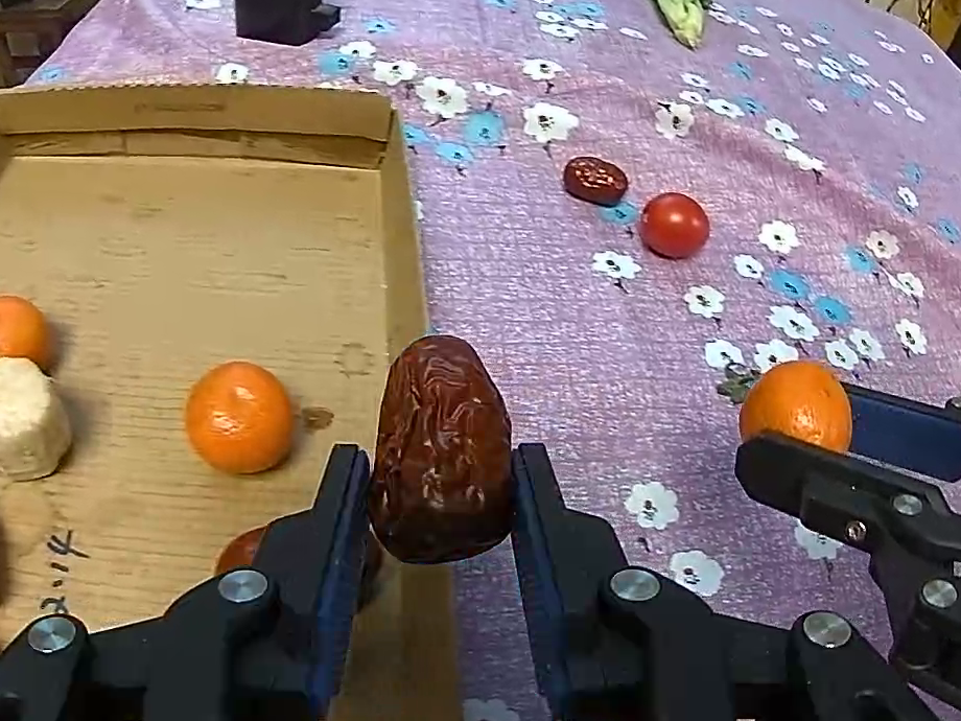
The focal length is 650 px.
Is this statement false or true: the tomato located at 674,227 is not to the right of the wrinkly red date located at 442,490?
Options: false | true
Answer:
false
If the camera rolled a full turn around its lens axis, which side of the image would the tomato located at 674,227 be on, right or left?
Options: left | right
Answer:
right
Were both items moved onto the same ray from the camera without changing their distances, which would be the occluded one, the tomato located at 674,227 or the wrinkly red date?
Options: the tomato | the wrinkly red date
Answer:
the tomato
